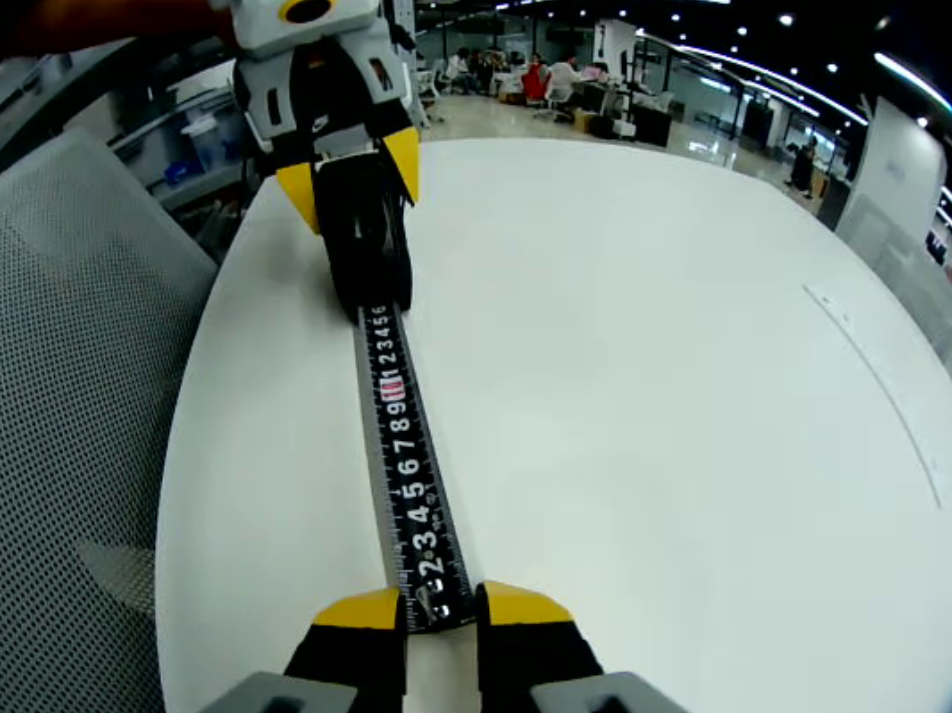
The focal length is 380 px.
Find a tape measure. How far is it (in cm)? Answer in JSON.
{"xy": [425, 553], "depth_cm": 12.0}
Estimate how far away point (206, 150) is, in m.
0.708
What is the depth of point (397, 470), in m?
0.141
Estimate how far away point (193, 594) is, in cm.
12.1
